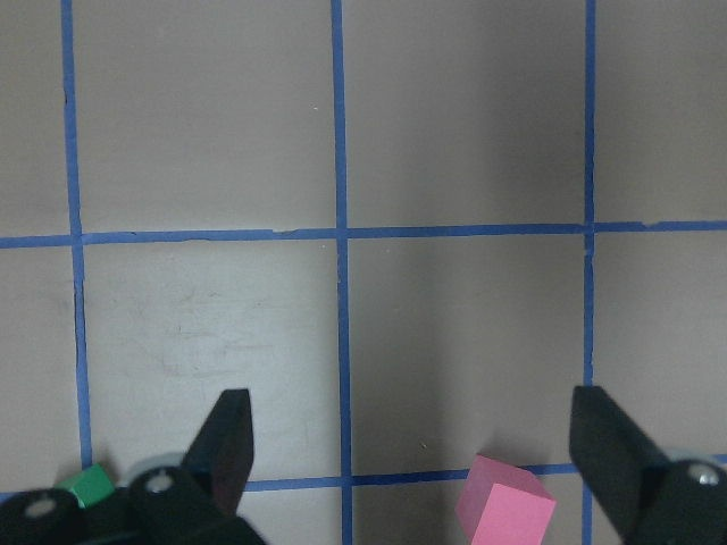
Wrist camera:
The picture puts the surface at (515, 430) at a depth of 51.8 cm.
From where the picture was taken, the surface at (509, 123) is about 49.9 cm away.
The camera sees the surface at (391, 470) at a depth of 51.0 cm.
